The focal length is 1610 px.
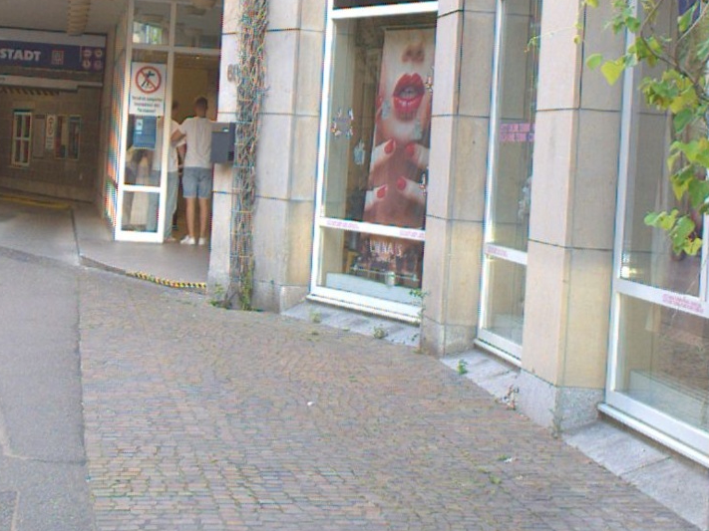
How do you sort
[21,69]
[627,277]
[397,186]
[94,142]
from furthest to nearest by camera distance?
[94,142] → [21,69] → [397,186] → [627,277]

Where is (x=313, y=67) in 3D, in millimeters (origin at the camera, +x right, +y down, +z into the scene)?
(-372, -1729, 14668)

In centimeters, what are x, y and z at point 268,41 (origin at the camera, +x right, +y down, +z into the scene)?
(-80, -201, 1504)

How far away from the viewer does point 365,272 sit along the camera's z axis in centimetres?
1667

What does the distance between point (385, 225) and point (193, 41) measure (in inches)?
325

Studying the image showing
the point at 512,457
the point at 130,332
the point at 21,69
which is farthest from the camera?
the point at 21,69

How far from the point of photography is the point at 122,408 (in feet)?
30.3

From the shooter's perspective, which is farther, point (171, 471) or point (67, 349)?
point (67, 349)

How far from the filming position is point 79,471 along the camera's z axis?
7.50 metres

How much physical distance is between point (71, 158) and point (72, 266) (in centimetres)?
1426

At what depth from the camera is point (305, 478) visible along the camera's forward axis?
24.9 feet

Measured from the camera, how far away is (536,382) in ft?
31.8

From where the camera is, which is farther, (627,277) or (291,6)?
(291,6)

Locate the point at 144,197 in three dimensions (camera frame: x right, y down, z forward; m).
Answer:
(-3.00, -0.92, 22.87)

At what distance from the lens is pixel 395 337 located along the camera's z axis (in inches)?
520

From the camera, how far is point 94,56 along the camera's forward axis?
2865 cm

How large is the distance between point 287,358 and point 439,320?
132 cm

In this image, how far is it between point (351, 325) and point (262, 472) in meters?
6.11

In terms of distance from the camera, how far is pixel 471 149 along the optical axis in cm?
1203

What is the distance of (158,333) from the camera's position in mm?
12853

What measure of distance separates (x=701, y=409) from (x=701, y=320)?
0.46 m

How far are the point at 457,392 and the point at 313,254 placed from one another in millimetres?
4623

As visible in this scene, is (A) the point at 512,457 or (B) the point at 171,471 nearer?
(B) the point at 171,471
